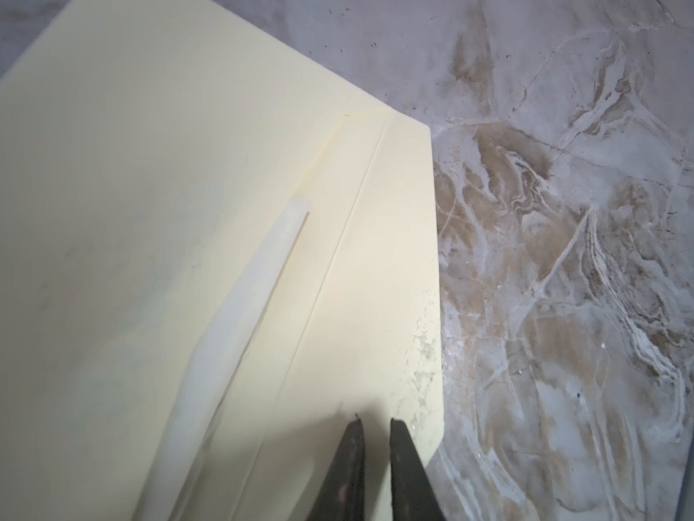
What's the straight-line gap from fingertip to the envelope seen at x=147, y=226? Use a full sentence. Measured from the fingertips, the envelope seen at x=147, y=226 is 9.5 centimeters away.
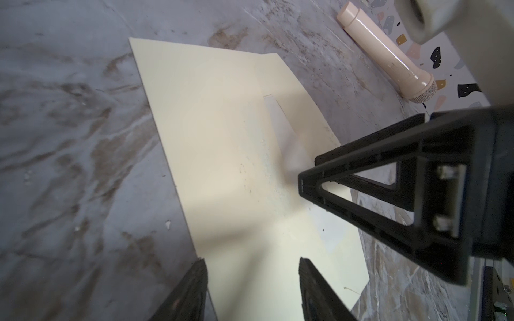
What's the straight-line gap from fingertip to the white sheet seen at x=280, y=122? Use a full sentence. Measured from the fingertips, the white sheet seen at x=280, y=122 is 11.6 centimeters away.
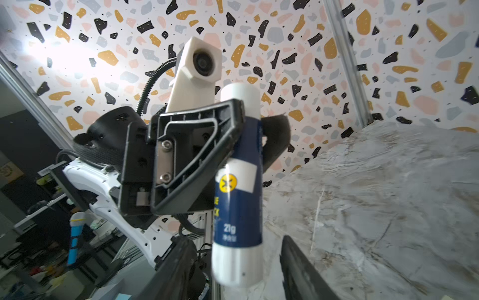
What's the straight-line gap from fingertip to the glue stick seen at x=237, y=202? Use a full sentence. Measured from the fingertips, the glue stick seen at x=237, y=202 is 3.1 centimeters away.
